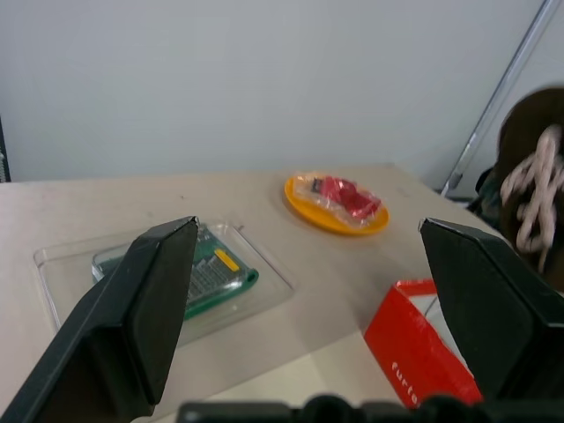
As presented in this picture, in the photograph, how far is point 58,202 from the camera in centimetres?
45.3

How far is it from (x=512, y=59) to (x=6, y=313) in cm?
131.7

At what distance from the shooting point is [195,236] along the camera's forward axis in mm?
101

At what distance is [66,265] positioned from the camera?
36.0cm

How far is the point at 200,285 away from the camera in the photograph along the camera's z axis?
0.35 metres

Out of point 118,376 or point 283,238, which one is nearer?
point 118,376

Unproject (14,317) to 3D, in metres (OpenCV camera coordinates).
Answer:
(-0.231, 0.091, 0.296)

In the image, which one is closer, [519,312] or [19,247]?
[519,312]

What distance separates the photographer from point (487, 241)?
0.08 meters

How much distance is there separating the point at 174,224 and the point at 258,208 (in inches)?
18.43

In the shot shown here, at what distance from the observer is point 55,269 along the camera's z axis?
13.89 inches

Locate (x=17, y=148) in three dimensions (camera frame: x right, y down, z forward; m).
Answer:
(-0.467, -0.114, 0.606)

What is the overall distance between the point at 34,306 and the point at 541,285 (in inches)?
14.69

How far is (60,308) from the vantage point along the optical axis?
1.032 feet

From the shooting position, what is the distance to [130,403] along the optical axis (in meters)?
0.07

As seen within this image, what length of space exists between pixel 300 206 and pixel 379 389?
321mm

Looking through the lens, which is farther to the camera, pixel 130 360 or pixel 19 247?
pixel 19 247

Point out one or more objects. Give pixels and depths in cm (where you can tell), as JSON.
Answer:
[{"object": "orange plate", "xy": [298, 202], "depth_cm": 59.9}, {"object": "clear plastic tray", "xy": [63, 264]}, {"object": "green board", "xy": [211, 273], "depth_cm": 37.4}, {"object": "pale beige table", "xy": [133, 202], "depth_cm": 49.6}, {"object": "orange-red cardboard shoebox", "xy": [414, 352], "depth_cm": 30.9}]
